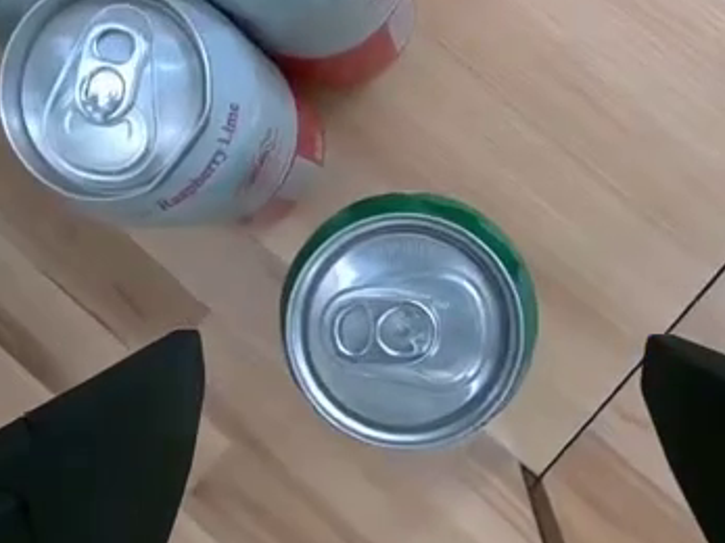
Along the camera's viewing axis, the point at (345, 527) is 33.6 centimetres out.
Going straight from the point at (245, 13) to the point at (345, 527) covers 25.1 centimetres.
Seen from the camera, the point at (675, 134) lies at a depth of 26.2 centimetres.
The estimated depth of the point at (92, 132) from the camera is 16.5 centimetres.
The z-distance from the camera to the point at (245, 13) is 17.6 centimetres.
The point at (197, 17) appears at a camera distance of 16.3 centimetres.
